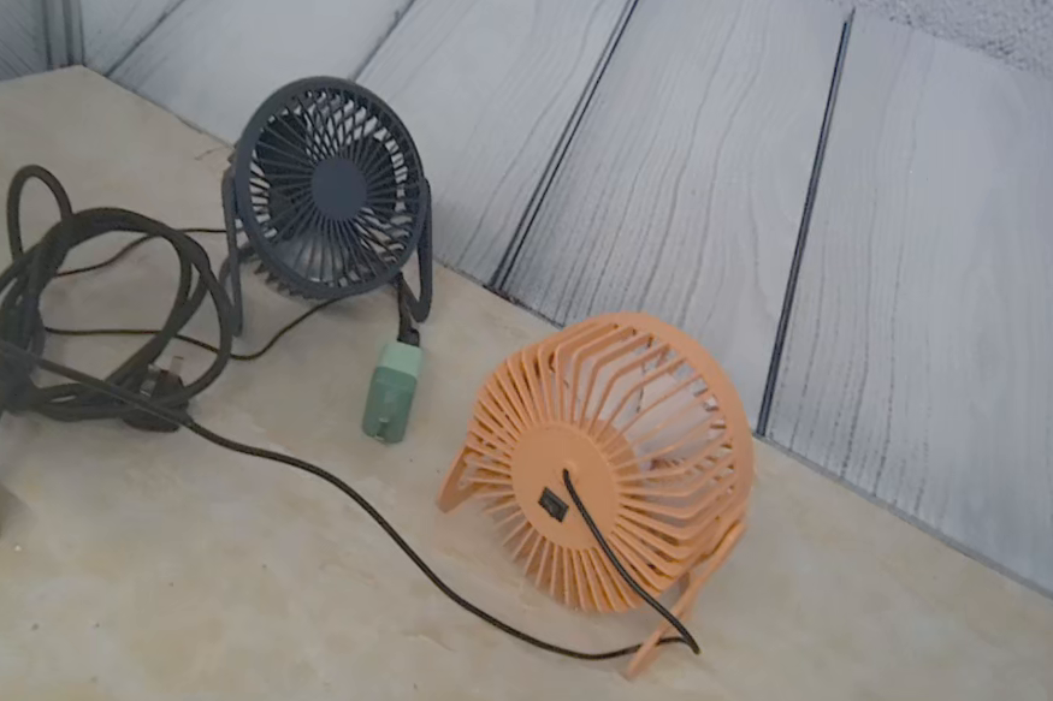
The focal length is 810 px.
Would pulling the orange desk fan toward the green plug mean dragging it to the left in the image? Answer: Yes
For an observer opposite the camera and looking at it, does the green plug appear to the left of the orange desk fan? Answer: No
